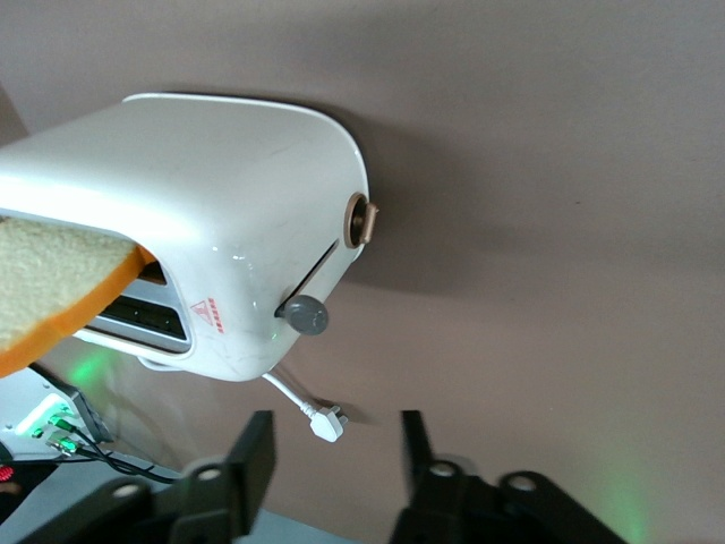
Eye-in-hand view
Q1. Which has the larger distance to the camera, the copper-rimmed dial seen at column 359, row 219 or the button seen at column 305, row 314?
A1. the copper-rimmed dial

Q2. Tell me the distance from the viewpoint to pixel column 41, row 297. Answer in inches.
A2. ~8.5 in

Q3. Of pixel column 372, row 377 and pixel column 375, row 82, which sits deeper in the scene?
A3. pixel column 372, row 377

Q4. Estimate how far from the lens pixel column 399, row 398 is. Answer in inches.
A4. ~18.6 in

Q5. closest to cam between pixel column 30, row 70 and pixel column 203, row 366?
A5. pixel column 203, row 366

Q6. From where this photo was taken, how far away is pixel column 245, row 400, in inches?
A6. ~23.3 in

